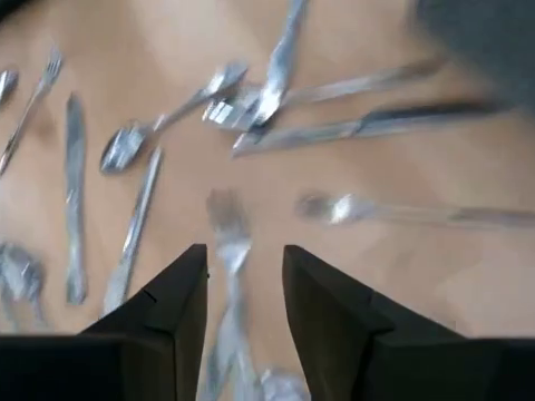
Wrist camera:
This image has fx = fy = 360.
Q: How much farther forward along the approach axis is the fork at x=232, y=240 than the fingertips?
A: Something like 193 mm.
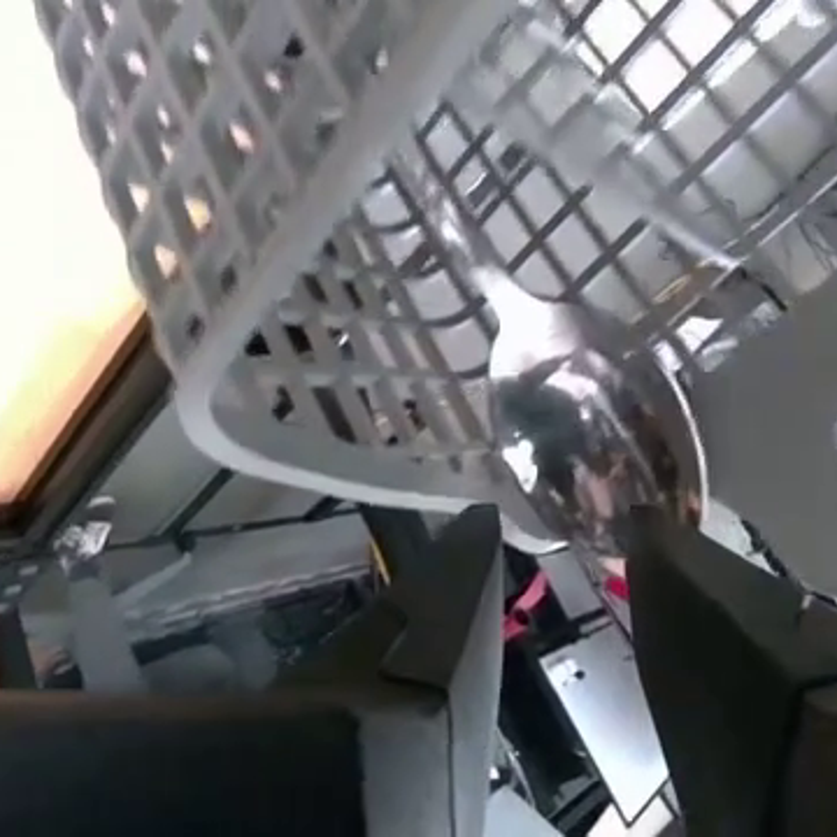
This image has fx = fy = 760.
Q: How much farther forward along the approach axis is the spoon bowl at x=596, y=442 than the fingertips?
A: Something like 27 mm.
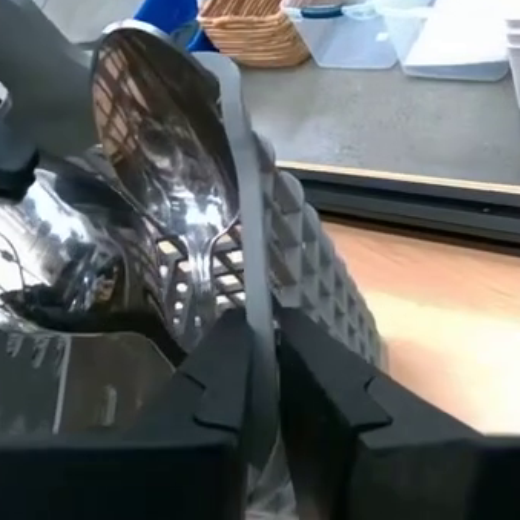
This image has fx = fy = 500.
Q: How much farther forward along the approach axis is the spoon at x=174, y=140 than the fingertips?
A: Something like 44 mm.
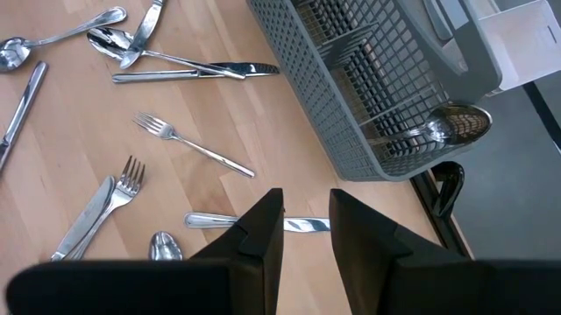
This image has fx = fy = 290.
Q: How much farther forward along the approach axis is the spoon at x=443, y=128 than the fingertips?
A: Something like 201 mm.
